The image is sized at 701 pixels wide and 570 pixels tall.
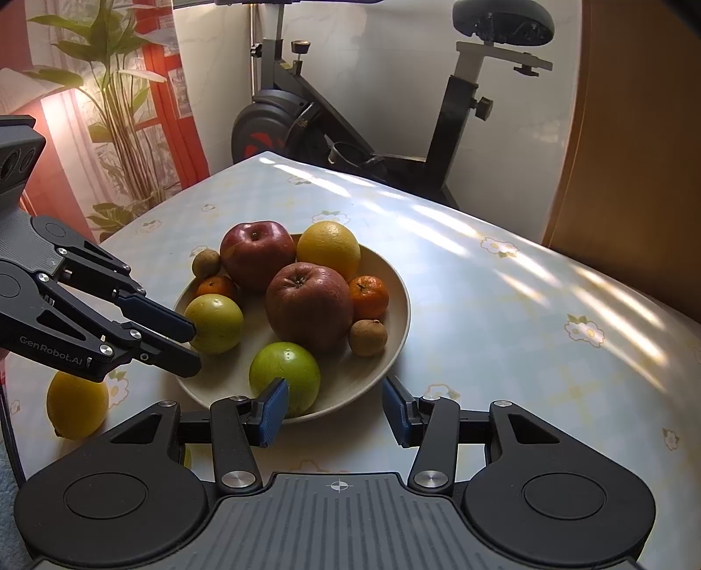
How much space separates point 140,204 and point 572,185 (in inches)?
35.97

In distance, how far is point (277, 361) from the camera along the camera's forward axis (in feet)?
0.588

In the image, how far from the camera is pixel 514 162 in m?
0.822

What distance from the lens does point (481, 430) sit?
0.086m

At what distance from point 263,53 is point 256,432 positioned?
3.480ft

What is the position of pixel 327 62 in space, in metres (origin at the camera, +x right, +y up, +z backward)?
(-0.031, 0.886, -0.949)

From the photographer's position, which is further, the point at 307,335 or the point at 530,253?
the point at 530,253

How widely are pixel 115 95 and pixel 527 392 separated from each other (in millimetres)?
928

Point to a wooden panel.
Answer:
(635, 154)

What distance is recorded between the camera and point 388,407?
124mm

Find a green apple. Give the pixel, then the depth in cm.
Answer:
(215,325), 22.6 cm

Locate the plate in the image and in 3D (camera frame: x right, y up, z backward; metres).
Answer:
(400, 298), at (0.050, 0.006, -0.253)

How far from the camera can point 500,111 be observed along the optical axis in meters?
0.743

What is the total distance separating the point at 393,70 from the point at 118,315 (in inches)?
40.92

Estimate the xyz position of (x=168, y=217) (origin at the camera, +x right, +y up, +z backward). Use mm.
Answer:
(-257, 137, -442)

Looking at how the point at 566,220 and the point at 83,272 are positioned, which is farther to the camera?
the point at 566,220

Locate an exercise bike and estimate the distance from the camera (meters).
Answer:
[307,119], 0.812 meters

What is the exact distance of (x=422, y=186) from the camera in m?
0.763

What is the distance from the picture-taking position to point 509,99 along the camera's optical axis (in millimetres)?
699

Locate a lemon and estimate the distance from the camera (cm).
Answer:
(77, 406), 17.8 cm

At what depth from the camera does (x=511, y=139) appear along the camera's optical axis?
2.564ft

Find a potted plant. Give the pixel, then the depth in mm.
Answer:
(118,88), 517 mm
